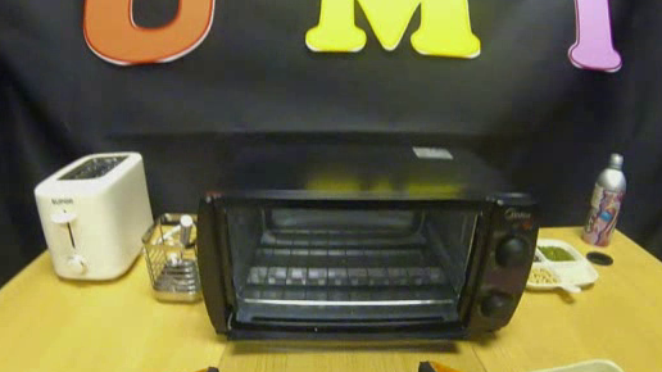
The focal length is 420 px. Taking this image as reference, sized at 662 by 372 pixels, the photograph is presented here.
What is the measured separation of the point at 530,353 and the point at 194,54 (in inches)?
28.45

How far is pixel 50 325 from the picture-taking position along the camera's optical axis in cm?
38.9

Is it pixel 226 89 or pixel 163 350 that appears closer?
pixel 163 350

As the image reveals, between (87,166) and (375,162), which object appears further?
(87,166)

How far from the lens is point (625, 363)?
0.336m

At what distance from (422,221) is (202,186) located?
1.338 ft

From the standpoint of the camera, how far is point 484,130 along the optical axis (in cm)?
74.6

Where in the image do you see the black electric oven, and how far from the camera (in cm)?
(359, 258), 50.4 cm

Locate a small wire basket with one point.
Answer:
[169,255]

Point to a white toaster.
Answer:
[93, 213]

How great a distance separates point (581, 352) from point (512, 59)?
60.7 cm

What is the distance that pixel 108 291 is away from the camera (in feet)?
1.553

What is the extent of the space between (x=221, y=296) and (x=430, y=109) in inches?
21.09

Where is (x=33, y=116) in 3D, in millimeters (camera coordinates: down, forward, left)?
(-167, 653, 592)

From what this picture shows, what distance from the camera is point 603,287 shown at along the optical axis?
48.9 cm

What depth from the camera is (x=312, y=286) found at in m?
0.447

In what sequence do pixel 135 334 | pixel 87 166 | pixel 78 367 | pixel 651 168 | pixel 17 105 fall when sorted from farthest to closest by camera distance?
pixel 651 168 → pixel 17 105 → pixel 87 166 → pixel 135 334 → pixel 78 367

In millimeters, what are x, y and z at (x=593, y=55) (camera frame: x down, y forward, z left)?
(-325, 712, -565)

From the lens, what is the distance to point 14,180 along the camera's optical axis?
2.221 feet

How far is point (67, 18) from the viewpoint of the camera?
0.601 metres
